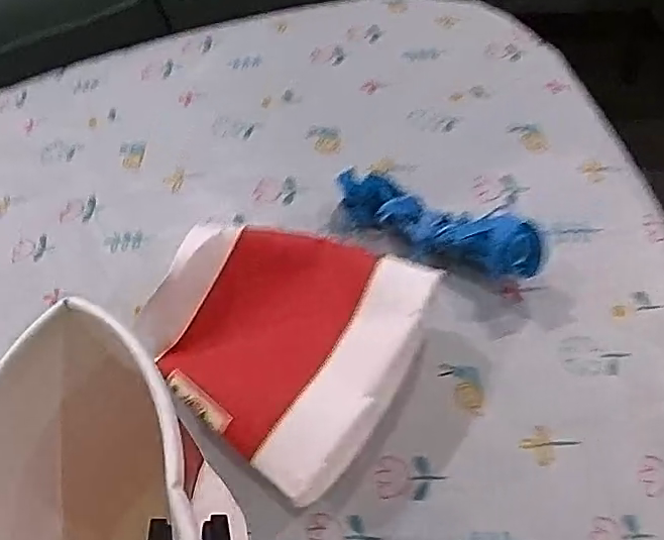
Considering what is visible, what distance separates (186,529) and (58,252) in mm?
220

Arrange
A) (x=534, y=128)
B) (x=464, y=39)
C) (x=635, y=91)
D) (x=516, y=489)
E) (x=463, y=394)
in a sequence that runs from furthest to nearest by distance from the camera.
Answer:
(x=635, y=91), (x=464, y=39), (x=534, y=128), (x=463, y=394), (x=516, y=489)

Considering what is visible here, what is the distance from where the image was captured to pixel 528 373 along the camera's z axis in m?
0.221

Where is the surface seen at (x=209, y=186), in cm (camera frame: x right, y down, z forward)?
(-5.6, -4.0, 28.8)

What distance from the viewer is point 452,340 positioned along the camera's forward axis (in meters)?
0.231

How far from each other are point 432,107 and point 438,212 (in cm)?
7.8

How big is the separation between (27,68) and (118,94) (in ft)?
1.489

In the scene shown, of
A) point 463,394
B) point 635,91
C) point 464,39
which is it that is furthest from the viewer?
point 635,91

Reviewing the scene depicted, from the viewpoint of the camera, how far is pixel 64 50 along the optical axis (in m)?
0.691

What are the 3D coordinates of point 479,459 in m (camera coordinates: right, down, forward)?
(0.052, 0.062, 0.204)

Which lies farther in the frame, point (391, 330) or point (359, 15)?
point (359, 15)

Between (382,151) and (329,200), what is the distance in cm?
3.8

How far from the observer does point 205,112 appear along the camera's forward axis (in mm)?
321

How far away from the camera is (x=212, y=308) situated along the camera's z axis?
0.687 feet

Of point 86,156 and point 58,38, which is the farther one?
point 58,38

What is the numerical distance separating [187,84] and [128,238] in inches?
4.42

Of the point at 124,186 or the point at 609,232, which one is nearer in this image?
the point at 609,232

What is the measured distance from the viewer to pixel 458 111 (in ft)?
0.996

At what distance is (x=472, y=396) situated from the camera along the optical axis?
0.218 metres

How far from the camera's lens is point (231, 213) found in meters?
0.277

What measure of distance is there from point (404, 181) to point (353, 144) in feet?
0.109

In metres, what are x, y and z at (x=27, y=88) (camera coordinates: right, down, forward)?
(-0.189, -0.126, 0.363)

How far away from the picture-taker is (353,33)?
1.154ft
